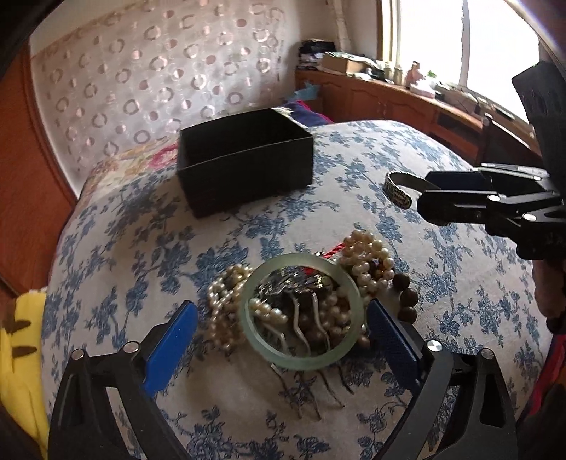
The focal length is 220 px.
further back: the spot at pixel x=324, y=242 or the spot at pixel x=185, y=217	spot at pixel x=185, y=217
front-most of the spot at pixel x=286, y=260, the spot at pixel x=253, y=61	spot at pixel x=286, y=260
the spot at pixel x=163, y=191 to the spot at pixel x=286, y=260 dist (cm)	19.9
